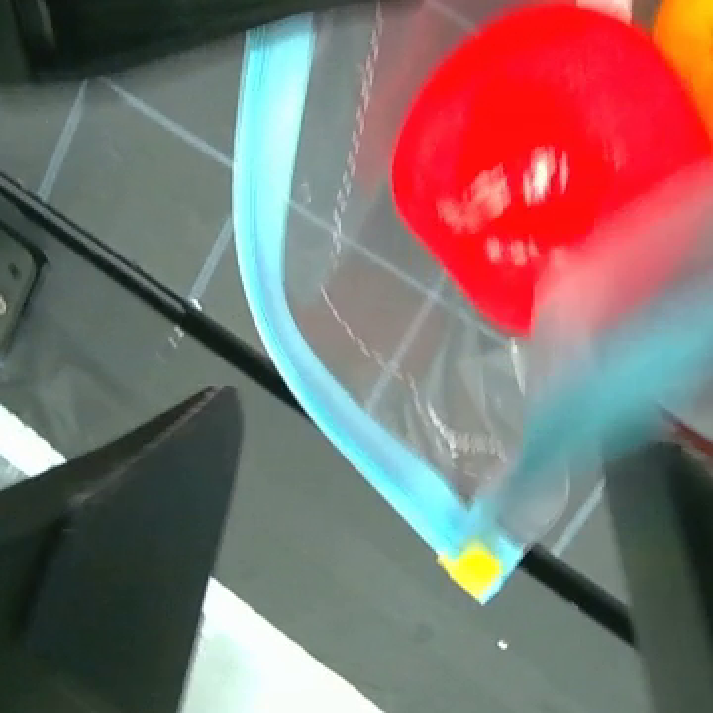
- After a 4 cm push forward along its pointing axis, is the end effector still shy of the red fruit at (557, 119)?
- Yes
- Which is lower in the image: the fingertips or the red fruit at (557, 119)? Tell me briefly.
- The fingertips are lower in the image.
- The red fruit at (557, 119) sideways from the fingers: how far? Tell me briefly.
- My estimate is 3.0 cm right.
